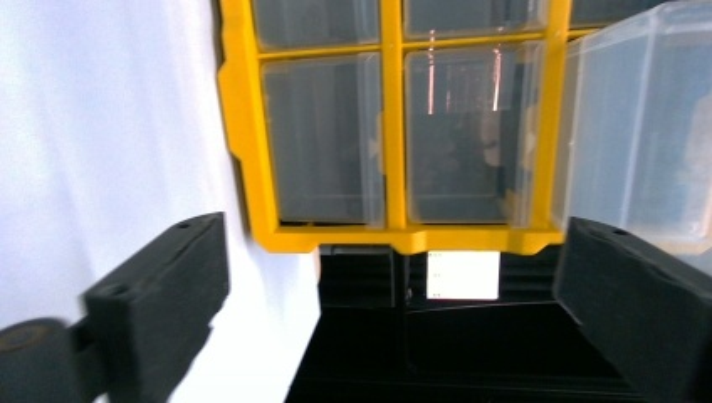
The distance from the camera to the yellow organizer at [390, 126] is 0.236 m.
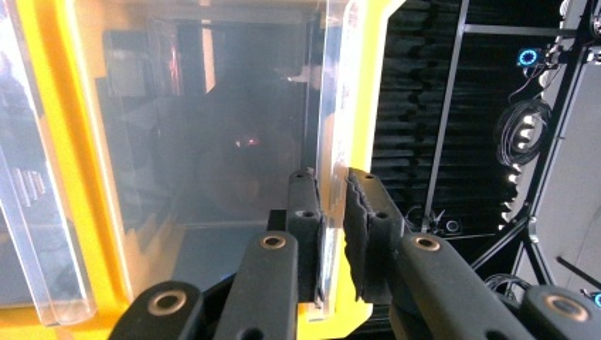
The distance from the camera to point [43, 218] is 0.102 m.
